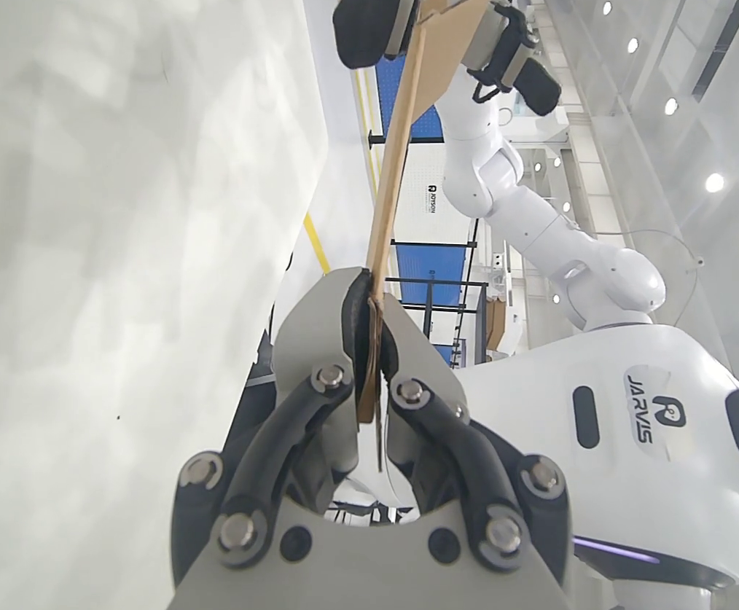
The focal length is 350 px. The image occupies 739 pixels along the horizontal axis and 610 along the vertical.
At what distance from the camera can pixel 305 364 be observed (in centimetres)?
9.6

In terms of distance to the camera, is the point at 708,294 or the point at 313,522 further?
the point at 708,294

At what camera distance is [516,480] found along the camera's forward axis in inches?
2.79

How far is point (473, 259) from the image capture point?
390.2cm

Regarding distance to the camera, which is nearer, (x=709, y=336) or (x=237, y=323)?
(x=237, y=323)

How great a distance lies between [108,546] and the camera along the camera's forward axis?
0.241 meters

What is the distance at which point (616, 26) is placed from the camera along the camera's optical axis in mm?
4609

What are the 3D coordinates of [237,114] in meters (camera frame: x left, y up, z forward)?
(0.141, 0.204, 0.365)

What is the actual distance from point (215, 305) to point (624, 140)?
6105mm

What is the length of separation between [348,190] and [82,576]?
287.3cm

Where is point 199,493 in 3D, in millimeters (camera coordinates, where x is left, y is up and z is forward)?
(35, -38, 70)

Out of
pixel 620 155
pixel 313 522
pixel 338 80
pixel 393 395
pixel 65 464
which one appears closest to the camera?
pixel 313 522

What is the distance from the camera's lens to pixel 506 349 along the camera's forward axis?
2.144 meters

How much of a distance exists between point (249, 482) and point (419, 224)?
3.901m

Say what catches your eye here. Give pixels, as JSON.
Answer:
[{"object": "cardboard", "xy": [395, 149]}]

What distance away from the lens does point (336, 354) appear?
3.83 inches

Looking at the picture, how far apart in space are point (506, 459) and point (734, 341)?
496.0cm

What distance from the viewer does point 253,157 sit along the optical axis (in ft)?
1.329
